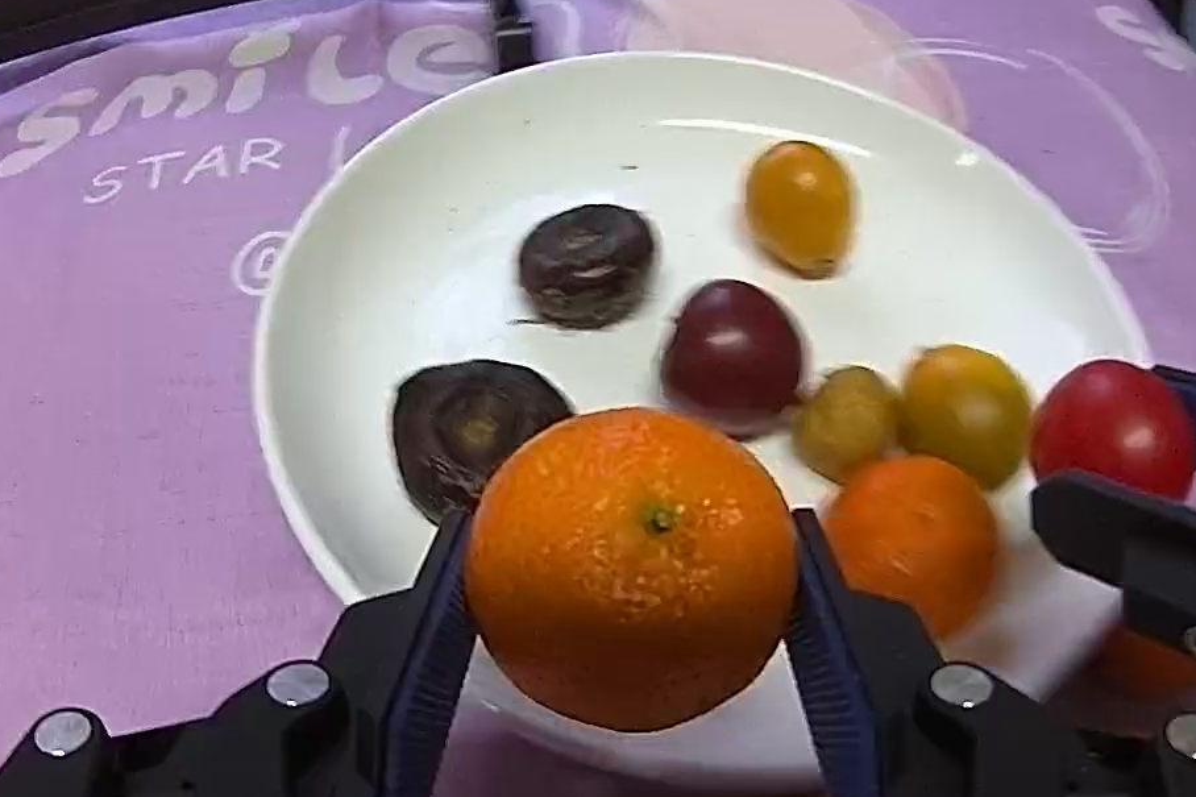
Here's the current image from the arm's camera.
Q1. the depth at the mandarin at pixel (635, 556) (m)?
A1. Roughly 0.094 m.

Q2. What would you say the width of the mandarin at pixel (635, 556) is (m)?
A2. My estimate is 0.043 m.

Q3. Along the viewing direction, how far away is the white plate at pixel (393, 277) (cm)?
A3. It's roughly 23.9 cm from the lens.

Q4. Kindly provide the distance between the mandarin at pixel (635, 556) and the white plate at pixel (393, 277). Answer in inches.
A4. 6.6 in or so.

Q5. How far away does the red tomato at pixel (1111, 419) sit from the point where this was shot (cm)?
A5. Roughly 11.2 cm.

